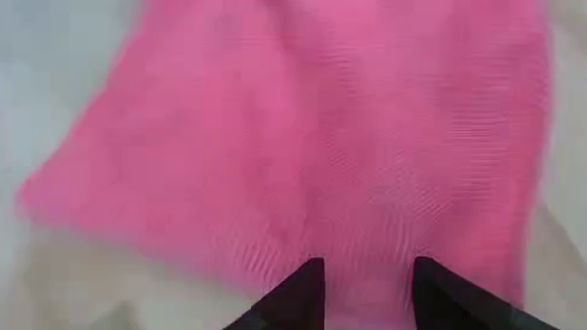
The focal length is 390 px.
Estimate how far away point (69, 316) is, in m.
0.141
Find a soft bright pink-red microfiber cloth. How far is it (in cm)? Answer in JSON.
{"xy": [309, 126], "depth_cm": 13.2}
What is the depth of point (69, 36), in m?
0.177
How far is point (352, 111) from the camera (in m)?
0.131
